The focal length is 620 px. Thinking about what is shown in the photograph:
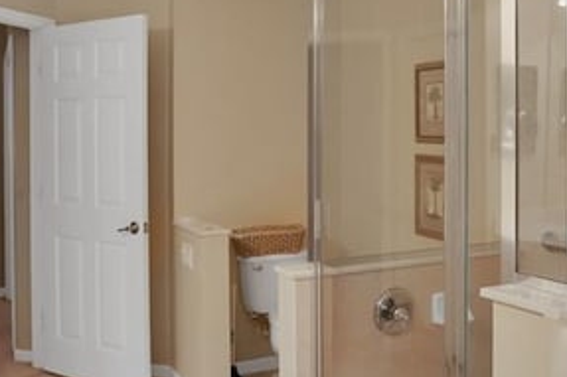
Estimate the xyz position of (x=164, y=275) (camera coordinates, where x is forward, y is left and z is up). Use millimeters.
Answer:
(3758, 656, -489)

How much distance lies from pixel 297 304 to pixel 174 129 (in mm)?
1686

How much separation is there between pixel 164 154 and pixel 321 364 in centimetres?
182

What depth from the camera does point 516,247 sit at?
4.69ft

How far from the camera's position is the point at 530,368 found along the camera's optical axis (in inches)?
49.3

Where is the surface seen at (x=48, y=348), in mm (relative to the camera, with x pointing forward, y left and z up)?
(3907, 1320, -907)

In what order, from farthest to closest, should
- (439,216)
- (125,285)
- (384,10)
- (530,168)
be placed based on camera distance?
(125,285) → (384,10) → (439,216) → (530,168)

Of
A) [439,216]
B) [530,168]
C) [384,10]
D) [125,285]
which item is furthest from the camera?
[125,285]

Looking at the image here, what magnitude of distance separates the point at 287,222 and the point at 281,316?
1604 millimetres

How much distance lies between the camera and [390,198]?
219cm

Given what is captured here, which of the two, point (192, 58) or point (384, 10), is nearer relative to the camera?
point (384, 10)

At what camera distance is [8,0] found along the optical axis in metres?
3.53

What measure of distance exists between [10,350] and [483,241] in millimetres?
3650

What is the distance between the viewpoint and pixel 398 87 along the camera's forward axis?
7.05ft

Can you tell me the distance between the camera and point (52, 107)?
12.4 feet

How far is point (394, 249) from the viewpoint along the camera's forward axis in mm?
2147

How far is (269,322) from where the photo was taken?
3.75 meters

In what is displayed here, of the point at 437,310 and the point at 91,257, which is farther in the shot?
the point at 91,257

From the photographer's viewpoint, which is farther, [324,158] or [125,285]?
[125,285]

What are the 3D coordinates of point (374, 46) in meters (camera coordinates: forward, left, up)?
(2.29, -0.35, 0.54)

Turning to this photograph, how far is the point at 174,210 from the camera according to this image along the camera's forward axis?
3.64m

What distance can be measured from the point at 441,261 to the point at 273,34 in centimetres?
233

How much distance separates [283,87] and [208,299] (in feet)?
4.45
